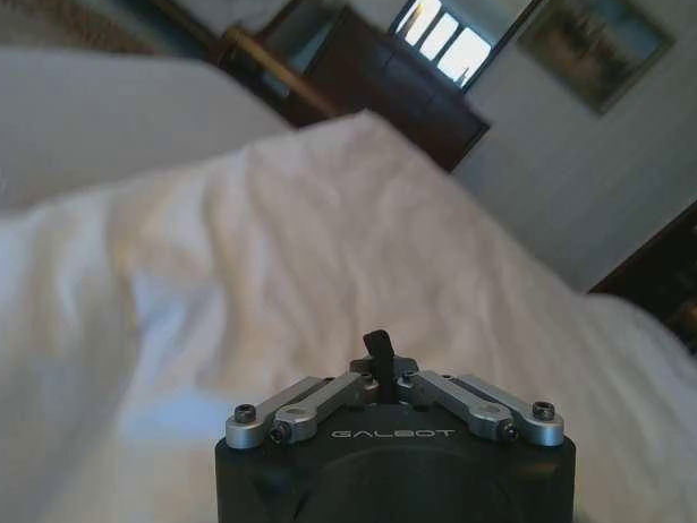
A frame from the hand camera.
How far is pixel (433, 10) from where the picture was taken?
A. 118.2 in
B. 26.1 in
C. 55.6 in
A.

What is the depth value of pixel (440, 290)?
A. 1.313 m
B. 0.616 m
B.

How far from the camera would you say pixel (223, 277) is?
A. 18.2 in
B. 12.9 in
B.

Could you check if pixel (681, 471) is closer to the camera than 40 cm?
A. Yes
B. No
B.

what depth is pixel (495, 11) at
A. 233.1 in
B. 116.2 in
B.

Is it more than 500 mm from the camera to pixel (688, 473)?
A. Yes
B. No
A.

